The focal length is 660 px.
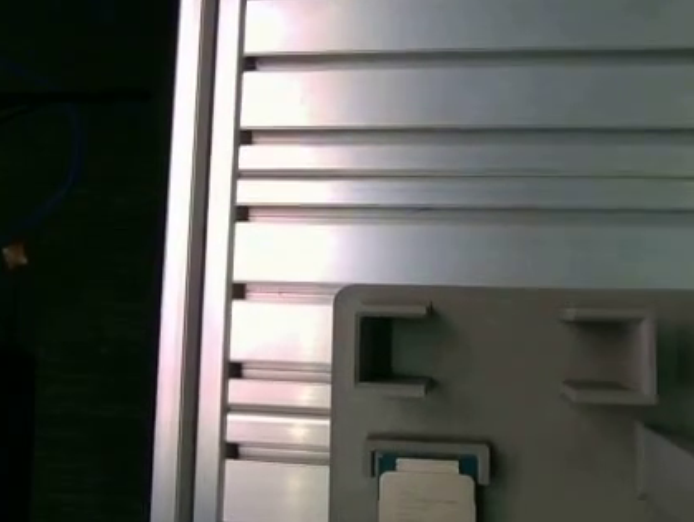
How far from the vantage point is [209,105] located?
1.137 feet

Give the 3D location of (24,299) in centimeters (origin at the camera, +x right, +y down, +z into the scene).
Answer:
(-55.0, 6.4, 114.3)

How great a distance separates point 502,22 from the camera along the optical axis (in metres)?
0.316

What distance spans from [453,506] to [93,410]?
3.140 ft

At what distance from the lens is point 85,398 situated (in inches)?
43.97

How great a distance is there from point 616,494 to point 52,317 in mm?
1046

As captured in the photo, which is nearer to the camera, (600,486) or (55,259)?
(600,486)

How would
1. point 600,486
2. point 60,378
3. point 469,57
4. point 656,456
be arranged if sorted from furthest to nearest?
point 60,378, point 469,57, point 600,486, point 656,456

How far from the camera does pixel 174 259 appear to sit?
33.6cm

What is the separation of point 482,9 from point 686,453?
8.65 inches

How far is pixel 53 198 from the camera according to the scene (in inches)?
45.24

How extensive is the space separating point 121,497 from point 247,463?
886mm

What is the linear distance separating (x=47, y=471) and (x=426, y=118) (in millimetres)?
1049

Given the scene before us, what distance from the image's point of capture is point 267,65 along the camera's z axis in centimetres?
34.1

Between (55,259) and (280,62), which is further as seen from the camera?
(55,259)

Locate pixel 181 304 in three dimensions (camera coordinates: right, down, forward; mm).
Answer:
(-83, 21, 333)

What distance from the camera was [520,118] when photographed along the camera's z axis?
1.026 ft

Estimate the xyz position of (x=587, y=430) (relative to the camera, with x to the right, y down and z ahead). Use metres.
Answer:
(0.109, 0.077, 0.294)

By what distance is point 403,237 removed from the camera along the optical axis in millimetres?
319

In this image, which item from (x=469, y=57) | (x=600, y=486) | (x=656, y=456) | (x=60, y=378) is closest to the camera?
(x=656, y=456)

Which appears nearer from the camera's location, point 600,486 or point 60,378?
point 600,486

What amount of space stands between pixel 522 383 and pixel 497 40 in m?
0.166

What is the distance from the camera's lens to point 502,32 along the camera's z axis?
0.315m
